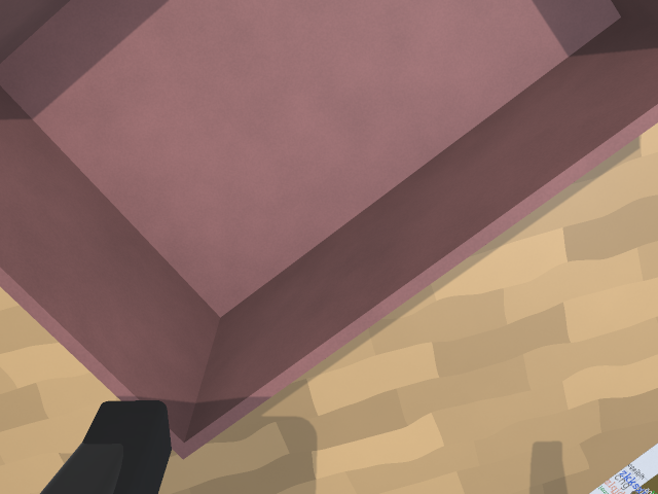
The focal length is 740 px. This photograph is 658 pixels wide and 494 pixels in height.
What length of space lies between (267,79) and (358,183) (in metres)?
0.053

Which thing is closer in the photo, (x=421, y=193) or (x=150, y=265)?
(x=421, y=193)

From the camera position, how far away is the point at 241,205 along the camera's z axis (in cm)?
29.3

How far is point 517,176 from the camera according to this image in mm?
218

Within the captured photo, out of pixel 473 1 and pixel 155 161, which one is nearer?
pixel 473 1

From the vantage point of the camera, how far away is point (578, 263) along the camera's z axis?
1.006 feet

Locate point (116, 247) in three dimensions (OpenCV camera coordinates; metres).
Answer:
(-0.077, 0.000, 0.273)

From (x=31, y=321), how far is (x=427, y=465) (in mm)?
186

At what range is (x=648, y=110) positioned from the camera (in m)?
0.194

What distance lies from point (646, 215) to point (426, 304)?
97mm

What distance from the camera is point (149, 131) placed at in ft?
0.927

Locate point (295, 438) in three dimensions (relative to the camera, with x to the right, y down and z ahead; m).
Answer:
(-0.015, 0.087, 0.336)

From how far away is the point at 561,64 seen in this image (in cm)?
27.2

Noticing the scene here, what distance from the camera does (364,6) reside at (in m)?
0.267

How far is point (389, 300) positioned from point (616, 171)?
13.4 centimetres

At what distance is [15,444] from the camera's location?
33.5cm
